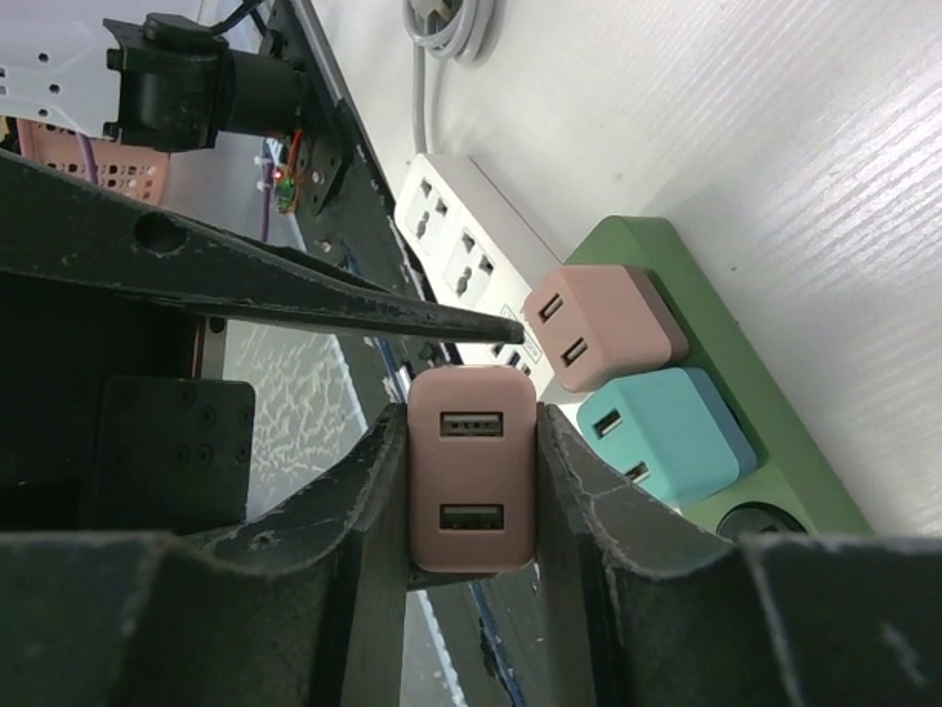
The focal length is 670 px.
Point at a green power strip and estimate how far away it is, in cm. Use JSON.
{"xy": [755, 431], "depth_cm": 21.8}
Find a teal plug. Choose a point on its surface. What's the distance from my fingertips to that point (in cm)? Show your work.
Where the fingertips would meet: pixel (473, 415), depth: about 15.0 cm
Teal plug: pixel (663, 438), depth: about 19.8 cm
Ahead = object depth - fingertip depth = 19.8 - 15.0 = 4.8 cm
Right of the fingertips: about 5.6 cm
Down from the fingertips: about 1.3 cm
Distance = sqrt(ahead^2 + right^2 + down^2) = sqrt(4.8^2 + 5.6^2 + 1.3^2) = 7.5 cm
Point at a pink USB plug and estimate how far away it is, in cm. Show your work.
Pixel: (471, 477)
Edges: (472, 366), (472, 574)
Apparent size = 574 - 366 = 208 px
True size: about 3.9 cm
Distance = focal length * true size / apparent size = 670 * 3.9 / 208 = 12.6 cm
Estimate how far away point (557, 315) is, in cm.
22.2
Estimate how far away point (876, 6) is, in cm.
20.9
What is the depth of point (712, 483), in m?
0.199
